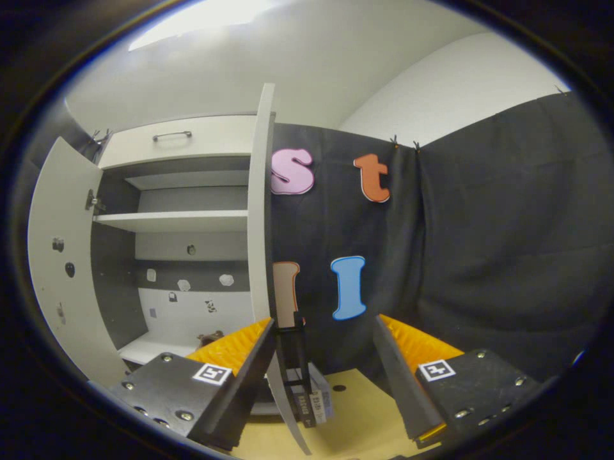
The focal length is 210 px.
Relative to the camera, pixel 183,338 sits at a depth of 54 cm.
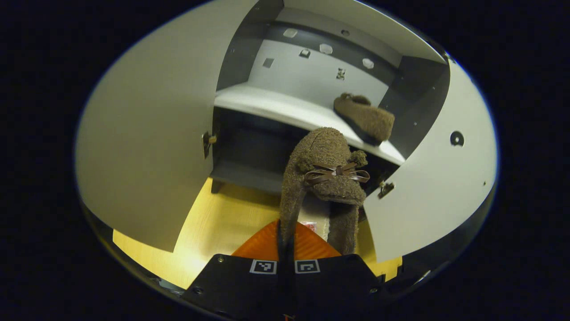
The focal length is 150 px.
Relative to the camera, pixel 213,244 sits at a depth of 33 cm.
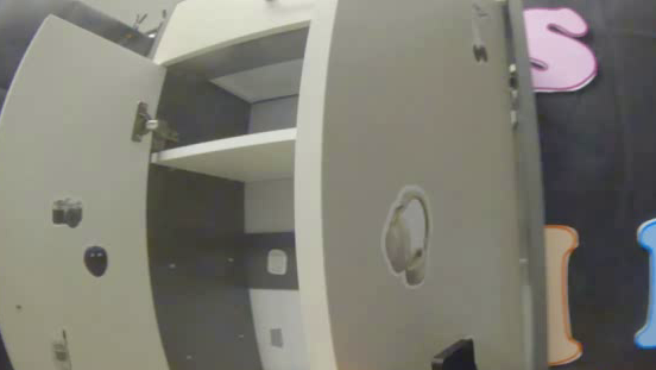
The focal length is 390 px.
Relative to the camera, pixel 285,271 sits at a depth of 71 cm.
